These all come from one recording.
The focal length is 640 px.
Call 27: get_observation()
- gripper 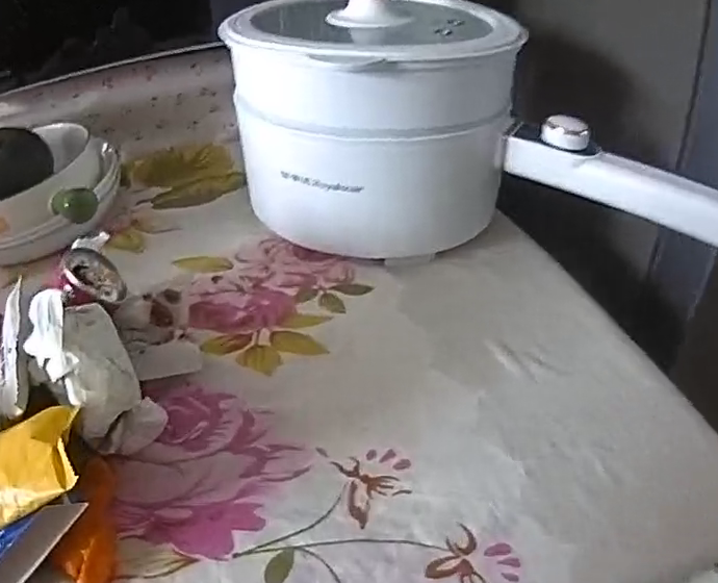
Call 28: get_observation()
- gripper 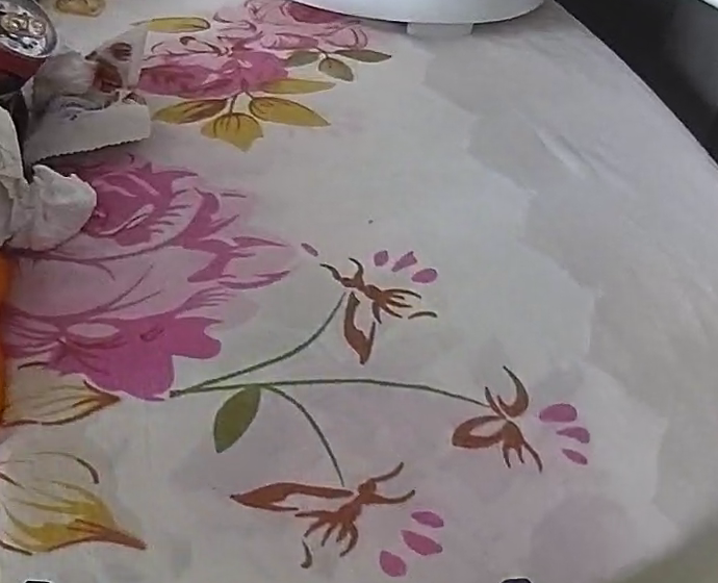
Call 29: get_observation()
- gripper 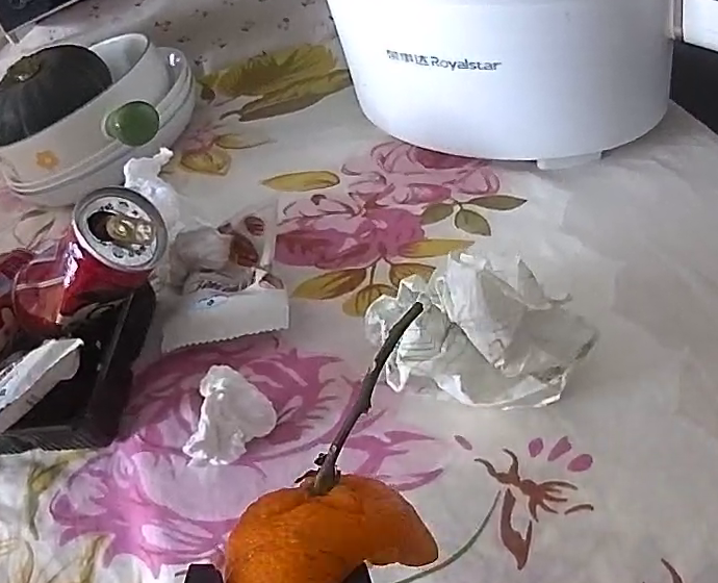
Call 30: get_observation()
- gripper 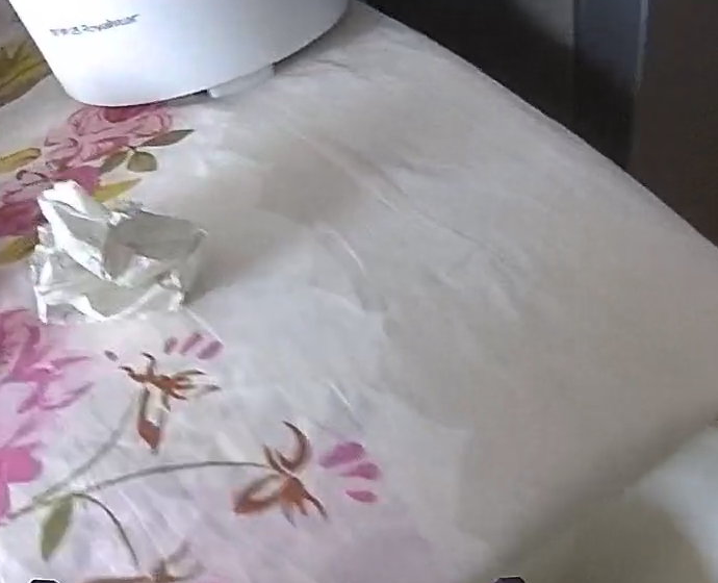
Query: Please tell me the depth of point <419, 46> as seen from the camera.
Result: From the lens, point <419, 46> is about 38.4cm away.
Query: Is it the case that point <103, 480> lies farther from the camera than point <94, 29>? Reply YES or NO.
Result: NO.
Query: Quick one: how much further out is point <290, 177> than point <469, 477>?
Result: The front-to-back separation from point <469, 477> back to point <290, 177> is 11.4cm.
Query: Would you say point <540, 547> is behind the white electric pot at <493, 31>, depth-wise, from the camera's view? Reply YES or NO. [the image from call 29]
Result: NO.
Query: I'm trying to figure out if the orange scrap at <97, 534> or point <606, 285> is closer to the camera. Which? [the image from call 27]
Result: Checking the orange scrap at <97, 534> against point <606, 285>, the one with less depth is the orange scrap at <97, 534>.
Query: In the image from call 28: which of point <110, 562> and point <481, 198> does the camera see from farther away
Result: Between point <481, 198> and point <110, 562>, the one that lies farther from the camera is point <481, 198>.
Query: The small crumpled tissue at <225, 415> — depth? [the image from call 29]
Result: Looking through the camera, the small crumpled tissue at <225, 415> is about 25.3cm away.
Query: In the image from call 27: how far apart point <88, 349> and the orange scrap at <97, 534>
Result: Going straight from point <88, 349> to the orange scrap at <97, 534> covers 9.9cm.
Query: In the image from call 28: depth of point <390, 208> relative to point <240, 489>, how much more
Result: Point <390, 208> is farther from the camera than point <240, 489> by 8.2cm.
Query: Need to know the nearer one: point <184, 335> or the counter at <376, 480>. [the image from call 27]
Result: Weighing point <184, 335> against the counter at <376, 480> for camera distance, the nearer is the counter at <376, 480>.
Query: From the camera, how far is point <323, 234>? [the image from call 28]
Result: Looking through the camera, point <323, 234> is about 26.7cm away.
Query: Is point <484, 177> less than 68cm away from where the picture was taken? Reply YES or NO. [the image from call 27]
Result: YES.
